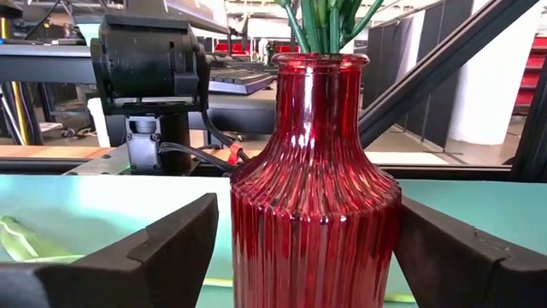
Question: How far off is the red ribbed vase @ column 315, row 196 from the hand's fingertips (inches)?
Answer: 1.3 in

